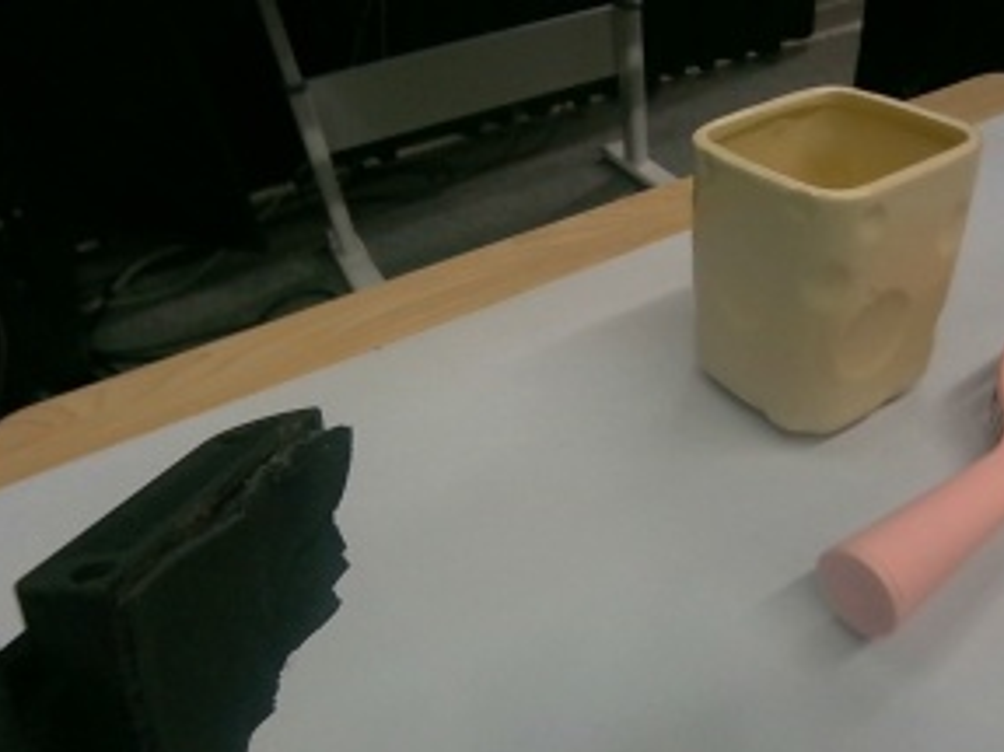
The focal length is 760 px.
Any idea how wide the cream square cup is? I need it in cm. Number only. Answer: 9.7
Say the depth of the cream square cup. I need it in cm. Number only. Answer: 24.8
Estimate how far from the lens the hairbrush handle is. I need it in cm. Number only. Answer: 22.5
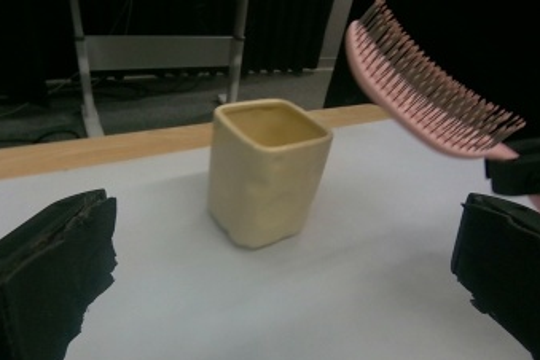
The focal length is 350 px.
Say the depth of the hairbrush @ <457, 121>. I need it in cm. Number only. Answer: 21.3
Estimate how far from the lens the cream square cup is. I need it in cm. Number only. Answer: 34.2
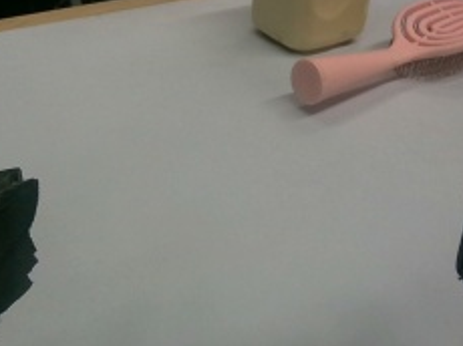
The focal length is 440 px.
Say the depth of the hairbrush handle. I need it in cm. Number only. Answer: 28.3
